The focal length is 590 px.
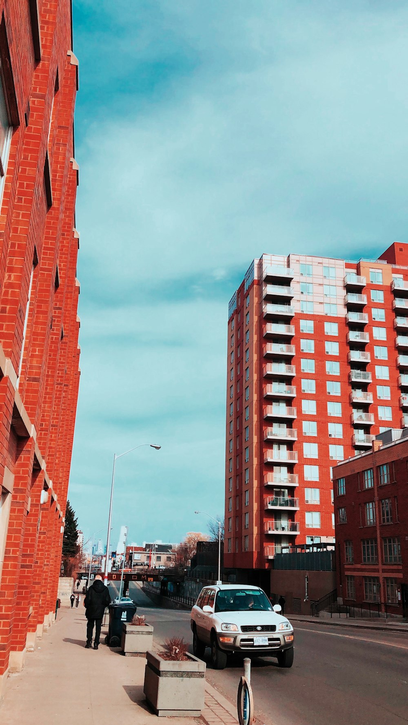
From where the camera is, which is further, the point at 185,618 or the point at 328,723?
the point at 185,618

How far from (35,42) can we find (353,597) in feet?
136

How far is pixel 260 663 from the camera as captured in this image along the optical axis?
13008 mm

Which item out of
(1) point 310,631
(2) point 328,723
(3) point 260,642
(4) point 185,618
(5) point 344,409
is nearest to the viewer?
(2) point 328,723

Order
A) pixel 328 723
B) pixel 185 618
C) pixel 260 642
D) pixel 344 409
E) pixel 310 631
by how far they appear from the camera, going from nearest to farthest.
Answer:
1. pixel 328 723
2. pixel 260 642
3. pixel 310 631
4. pixel 185 618
5. pixel 344 409

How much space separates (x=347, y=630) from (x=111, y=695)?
19.9 metres

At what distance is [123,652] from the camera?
1380cm

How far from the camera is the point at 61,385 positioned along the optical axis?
20.0 metres

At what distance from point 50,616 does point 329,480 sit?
130ft

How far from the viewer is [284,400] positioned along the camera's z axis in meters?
59.3

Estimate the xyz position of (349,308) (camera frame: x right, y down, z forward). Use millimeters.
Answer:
(15766, -5843, 63844)

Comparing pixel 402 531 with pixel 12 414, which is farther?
pixel 402 531

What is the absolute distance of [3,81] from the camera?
20.9 feet

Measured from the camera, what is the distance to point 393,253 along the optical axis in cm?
6856

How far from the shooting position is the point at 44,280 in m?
12.3

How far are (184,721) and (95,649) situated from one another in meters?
7.84

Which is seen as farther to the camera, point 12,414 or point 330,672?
point 330,672

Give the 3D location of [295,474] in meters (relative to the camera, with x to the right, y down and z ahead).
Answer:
(8.72, 10.71, 56.47)

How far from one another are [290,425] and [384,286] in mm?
19305

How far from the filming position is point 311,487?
187 ft

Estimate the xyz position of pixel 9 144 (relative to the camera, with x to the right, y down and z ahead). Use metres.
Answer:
(-2.38, -2.67, 7.23)

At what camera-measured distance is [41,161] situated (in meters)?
9.20

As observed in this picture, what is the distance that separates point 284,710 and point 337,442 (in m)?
51.7
